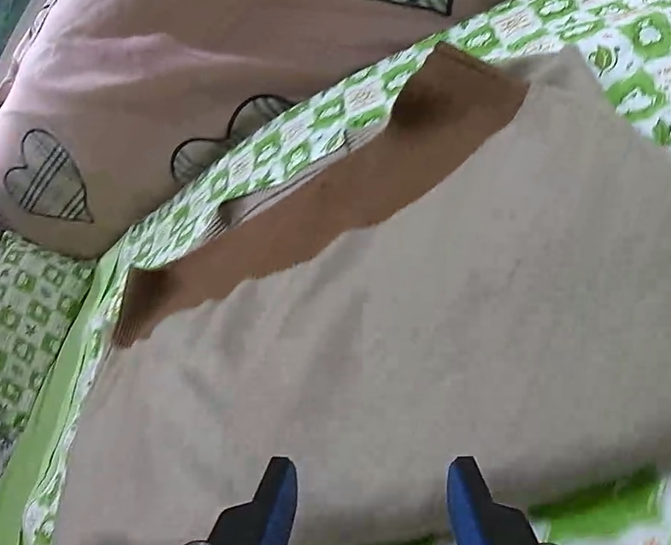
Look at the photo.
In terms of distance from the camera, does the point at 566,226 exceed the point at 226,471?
No.

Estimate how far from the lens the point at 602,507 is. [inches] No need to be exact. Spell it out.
Four inches.

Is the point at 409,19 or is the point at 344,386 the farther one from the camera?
The point at 409,19.

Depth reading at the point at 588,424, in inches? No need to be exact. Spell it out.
Four inches.

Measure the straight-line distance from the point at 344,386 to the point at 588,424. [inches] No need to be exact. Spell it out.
Four inches.

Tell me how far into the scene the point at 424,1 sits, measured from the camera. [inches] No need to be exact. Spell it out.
Sixteen inches.

